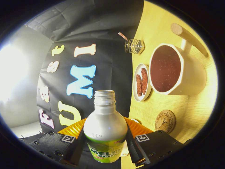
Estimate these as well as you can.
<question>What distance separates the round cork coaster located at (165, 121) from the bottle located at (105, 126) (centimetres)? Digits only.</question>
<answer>22.7</answer>
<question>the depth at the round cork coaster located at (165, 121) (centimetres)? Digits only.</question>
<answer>18.1</answer>
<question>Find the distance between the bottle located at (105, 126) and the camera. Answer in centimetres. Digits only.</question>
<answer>8.2</answer>
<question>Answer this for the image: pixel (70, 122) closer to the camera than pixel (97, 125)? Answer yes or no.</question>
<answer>No.</answer>
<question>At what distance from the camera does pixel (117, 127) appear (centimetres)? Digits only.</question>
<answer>8.5</answer>
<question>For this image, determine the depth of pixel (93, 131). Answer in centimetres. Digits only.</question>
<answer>7.9</answer>
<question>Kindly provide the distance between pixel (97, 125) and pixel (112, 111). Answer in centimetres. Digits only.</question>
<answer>3.1</answer>
